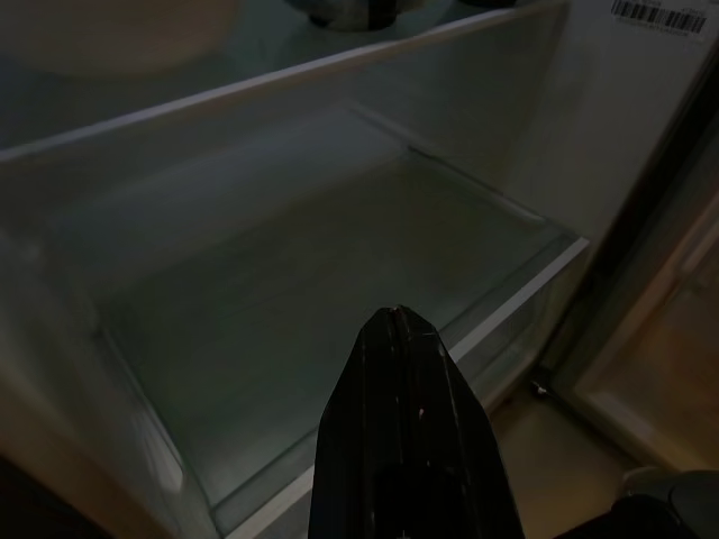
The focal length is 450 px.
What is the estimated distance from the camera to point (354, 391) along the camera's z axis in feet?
0.27

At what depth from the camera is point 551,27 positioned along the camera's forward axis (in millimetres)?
401

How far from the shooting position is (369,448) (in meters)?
0.07

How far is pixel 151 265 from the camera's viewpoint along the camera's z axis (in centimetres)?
43.1

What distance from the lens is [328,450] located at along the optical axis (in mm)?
79

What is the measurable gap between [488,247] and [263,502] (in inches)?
12.71

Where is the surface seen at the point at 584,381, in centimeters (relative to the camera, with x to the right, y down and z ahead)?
(28.8, 13.9, 57.7)

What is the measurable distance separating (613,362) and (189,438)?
472 mm

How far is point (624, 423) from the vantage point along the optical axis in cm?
55.7

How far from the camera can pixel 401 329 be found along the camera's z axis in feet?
0.29

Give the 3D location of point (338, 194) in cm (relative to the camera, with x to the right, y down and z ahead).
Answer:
(-2.6, -9.0, 52.2)

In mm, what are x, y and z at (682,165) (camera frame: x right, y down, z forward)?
(280, -94, 388)

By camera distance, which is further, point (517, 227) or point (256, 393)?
point (517, 227)

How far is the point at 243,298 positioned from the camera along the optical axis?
41.5cm

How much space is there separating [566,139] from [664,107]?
8.6cm

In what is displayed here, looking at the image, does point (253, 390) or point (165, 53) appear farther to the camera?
point (253, 390)

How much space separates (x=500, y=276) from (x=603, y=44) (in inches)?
8.72

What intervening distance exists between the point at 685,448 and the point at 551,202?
325 mm

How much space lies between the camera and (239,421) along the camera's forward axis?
33.3cm

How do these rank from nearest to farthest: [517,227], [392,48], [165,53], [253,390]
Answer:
[165,53]
[392,48]
[253,390]
[517,227]

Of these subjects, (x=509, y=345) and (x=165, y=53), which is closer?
(x=165, y=53)

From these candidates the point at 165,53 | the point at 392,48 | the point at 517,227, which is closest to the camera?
the point at 165,53

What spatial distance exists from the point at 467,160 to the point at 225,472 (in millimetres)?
421
